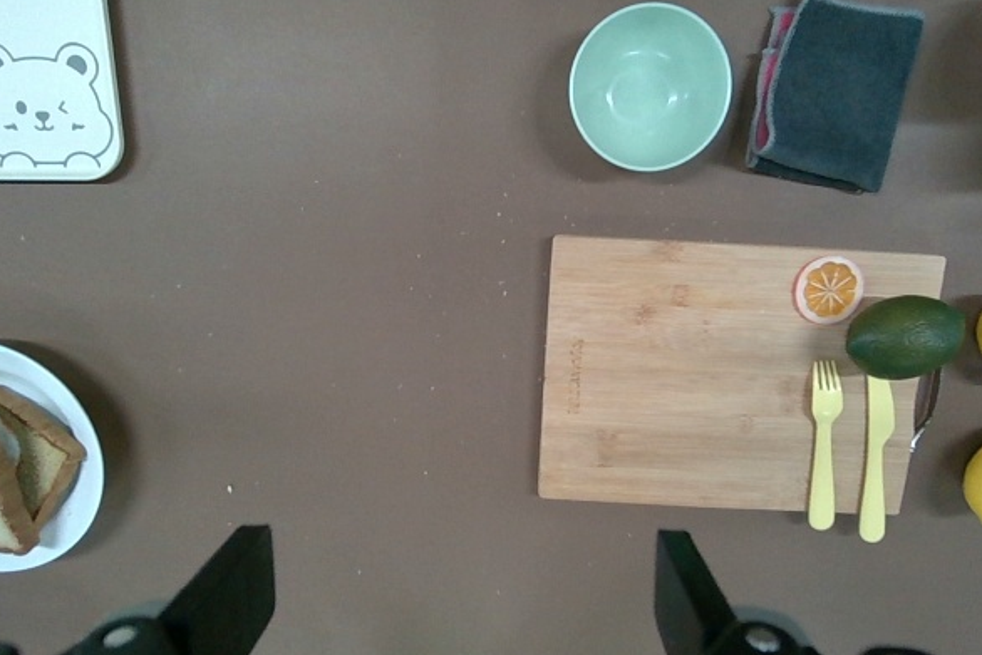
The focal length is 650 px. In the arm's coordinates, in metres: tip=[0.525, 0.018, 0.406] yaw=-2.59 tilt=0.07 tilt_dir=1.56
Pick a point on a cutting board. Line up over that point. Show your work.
Cutting board: at (682, 349)
Where the gripper would land: (514, 295)
Error right in the picture ≈ 0.145 m
Error up in the picture ≈ -0.046 m
Picture right, in the arm's axes = (cos(yaw), sin(yaw)) = (cos(-2.59), sin(-2.59)) = (-0.852, -0.524)
Picture up, in the arm's axes = (-sin(yaw), cos(yaw)) = (0.524, -0.852)
Move = error right * picture right + error up * picture up = 0.145 * (-0.852, -0.524) + (-0.046) * (0.524, -0.852) = (-0.148, -0.037) m
New position = tip + move = (0.525, 0.018) + (-0.148, -0.037) = (0.377, -0.019) m
Distance to move = sqrt((-0.148)^2 + (-0.037)^2) = 0.153 m
Lined up already (within 0.02 m)? 0.153 >= 0.02, so no
